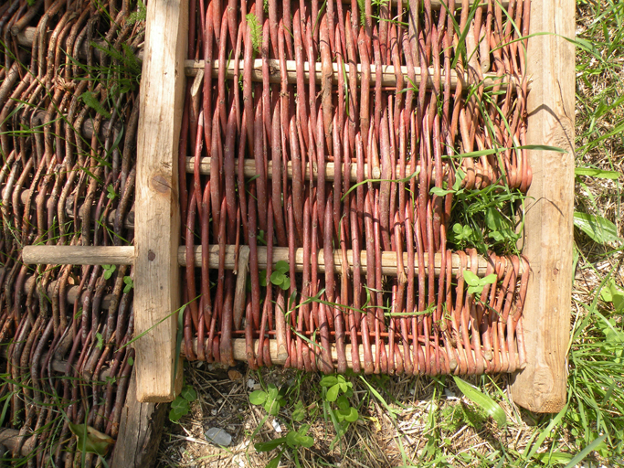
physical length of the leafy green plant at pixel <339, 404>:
6.7 centimetres
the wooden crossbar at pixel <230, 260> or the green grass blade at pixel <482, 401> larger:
the wooden crossbar
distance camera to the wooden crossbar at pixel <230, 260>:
50.1 centimetres
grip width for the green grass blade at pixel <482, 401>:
1.3 centimetres
